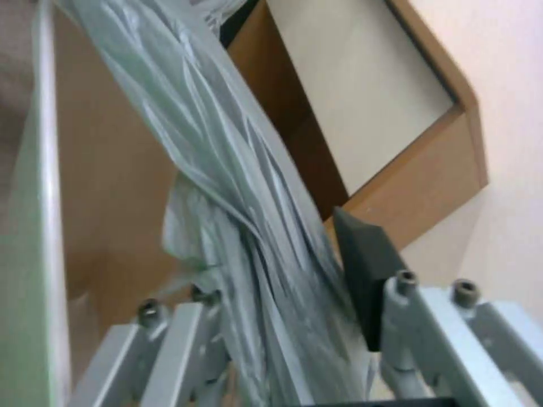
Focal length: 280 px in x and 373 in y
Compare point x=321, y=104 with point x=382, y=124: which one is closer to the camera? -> point x=382, y=124
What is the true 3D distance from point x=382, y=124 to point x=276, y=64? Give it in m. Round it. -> 0.36
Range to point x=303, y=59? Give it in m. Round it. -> 0.46
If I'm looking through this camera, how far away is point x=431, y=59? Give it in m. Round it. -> 0.32
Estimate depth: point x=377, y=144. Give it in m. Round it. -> 0.36
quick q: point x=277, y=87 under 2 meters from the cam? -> yes
